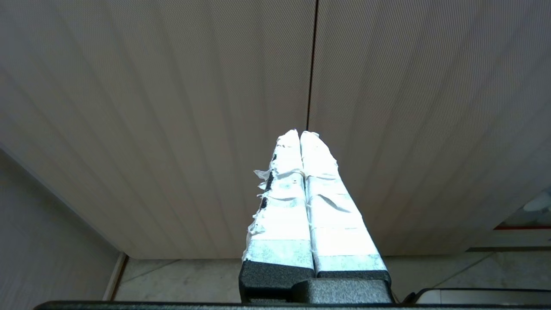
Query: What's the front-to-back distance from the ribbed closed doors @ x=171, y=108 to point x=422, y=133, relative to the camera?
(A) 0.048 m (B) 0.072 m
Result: (A) 0.048 m
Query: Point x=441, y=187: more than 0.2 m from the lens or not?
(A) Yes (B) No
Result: (A) Yes
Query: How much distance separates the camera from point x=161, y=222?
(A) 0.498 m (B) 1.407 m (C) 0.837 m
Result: (A) 0.498 m
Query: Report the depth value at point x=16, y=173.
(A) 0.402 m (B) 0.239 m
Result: (A) 0.402 m
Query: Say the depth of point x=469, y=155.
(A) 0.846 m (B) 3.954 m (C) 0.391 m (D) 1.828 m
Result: (C) 0.391 m
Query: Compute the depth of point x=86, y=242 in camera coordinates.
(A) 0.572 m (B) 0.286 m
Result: (A) 0.572 m
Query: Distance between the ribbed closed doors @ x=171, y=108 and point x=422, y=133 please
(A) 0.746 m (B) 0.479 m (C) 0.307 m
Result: (C) 0.307 m
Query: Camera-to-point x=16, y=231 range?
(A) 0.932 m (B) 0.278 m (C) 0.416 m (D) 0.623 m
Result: (C) 0.416 m
